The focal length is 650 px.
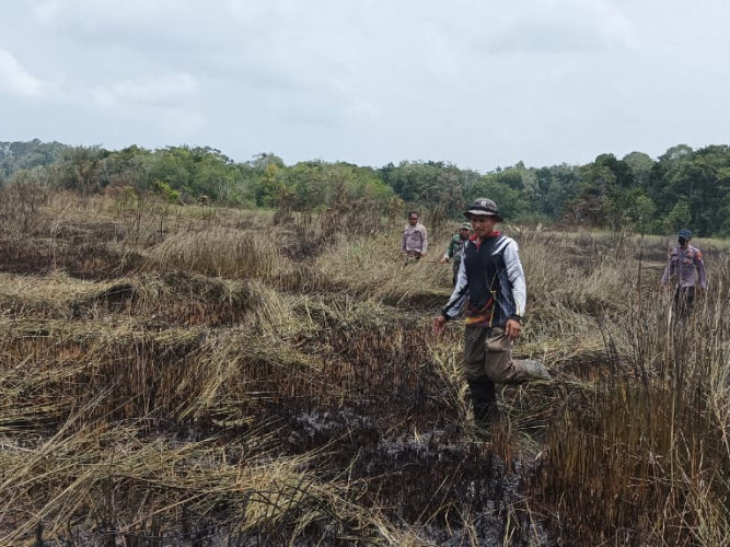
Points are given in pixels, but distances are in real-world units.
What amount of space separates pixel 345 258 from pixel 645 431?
725 cm

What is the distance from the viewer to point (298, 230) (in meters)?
13.8

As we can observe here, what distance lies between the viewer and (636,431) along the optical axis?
3125mm

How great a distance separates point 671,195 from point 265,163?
45.1 meters

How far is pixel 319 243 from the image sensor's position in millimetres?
12837

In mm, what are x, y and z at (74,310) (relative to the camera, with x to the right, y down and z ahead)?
(-2988, 378, 6622)

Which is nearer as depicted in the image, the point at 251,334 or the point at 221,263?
the point at 251,334

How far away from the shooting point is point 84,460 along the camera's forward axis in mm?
3091

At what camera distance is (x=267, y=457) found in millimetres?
3578

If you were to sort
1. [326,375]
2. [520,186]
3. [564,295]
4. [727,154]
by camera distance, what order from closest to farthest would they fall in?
1. [326,375]
2. [564,295]
3. [727,154]
4. [520,186]

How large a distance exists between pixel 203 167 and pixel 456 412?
36527 mm

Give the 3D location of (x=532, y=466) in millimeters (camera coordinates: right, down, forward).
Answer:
(954, 1101, 3683)

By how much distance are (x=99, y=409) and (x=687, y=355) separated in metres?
3.36

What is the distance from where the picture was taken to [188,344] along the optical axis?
557 cm

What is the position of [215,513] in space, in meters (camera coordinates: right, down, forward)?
(-0.69, 1.11, 2.96)

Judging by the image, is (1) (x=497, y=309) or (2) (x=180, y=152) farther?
(2) (x=180, y=152)

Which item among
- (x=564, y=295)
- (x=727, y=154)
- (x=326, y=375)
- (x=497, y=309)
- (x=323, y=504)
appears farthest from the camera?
(x=727, y=154)

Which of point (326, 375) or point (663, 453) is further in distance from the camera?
point (326, 375)

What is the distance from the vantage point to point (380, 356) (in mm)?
5790

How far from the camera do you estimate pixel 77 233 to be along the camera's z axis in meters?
13.3

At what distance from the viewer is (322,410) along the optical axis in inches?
178

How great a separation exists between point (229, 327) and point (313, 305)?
1.19m

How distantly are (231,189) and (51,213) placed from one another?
18.8 m
